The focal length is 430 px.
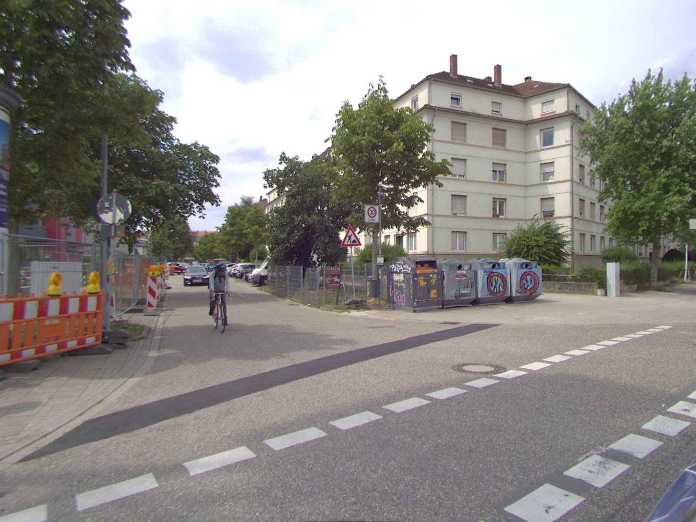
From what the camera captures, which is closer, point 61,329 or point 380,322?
point 61,329

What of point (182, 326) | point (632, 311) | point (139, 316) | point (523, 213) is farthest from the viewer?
point (523, 213)

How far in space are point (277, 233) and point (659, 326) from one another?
18328 millimetres

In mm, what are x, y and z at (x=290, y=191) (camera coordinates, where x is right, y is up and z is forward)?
(-3030, 3547, 22743)

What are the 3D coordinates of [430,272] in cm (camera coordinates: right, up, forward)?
(277, -36, 1447)

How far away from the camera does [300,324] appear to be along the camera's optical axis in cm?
1141

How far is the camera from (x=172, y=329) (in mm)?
10945

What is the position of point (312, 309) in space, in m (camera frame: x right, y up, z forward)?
(-1.33, -1.72, 16.18)

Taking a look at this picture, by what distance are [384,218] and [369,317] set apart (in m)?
4.97

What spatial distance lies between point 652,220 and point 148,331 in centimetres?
2323

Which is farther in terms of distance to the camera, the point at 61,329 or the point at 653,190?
the point at 653,190

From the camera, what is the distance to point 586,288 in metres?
18.8

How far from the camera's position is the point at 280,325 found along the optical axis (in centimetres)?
1107

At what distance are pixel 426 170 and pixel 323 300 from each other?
21.3ft

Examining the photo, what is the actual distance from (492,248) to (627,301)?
72.5 feet

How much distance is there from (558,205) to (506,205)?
4.24 metres

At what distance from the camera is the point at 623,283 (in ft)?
68.2

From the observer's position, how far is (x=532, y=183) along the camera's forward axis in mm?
38751

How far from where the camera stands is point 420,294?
14225 mm

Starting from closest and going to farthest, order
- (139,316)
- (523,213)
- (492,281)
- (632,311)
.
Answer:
1. (632,311)
2. (139,316)
3. (492,281)
4. (523,213)

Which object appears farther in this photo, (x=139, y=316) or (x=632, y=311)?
(x=139, y=316)

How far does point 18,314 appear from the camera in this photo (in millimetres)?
6388

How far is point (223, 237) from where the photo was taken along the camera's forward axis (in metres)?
50.2
